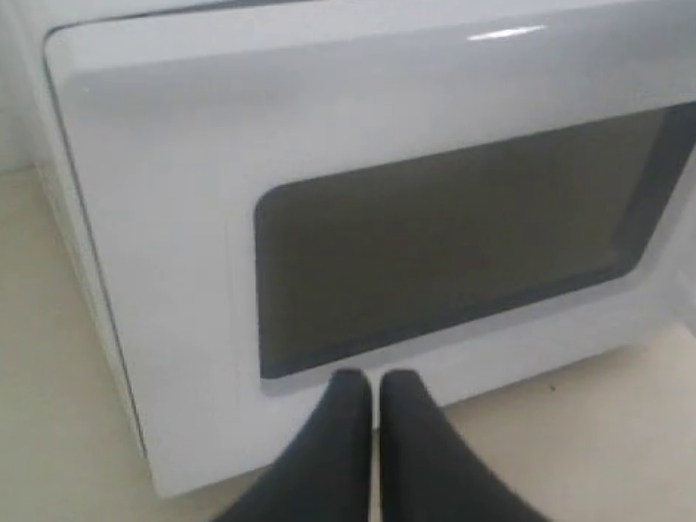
Input: I'd like the distance from the camera to the surface at <216, 281>. [inches] Leave out the unit.
Output: 11.1
Input: I'd like the distance from the camera to the surface at <585, 166>. [inches] Leave out the unit.
Output: 13.3
Input: I'd like the distance from the camera to the surface at <129, 340>. [inches] Leave out the unit.
Output: 11.3
Input: I'd like the distance from the camera to the surface at <18, 444>. [inches] Leave out the unit.
Output: 16.6
Input: I'd like the distance from the camera to the surface at <89, 231>. [inches] Leave out the unit.
Output: 9.8
Input: I'd like the distance from the camera to the surface at <246, 395>. [inches] Leave out the unit.
Output: 13.5
Input: Tell me the distance between the camera and the surface at <590, 237>. [inches] Leave out the unit.
Output: 15.3
Input: Work out how far the surface at <216, 281> is from the surface at <585, 166>. [inches] Leave out the unit.
Output: 7.1
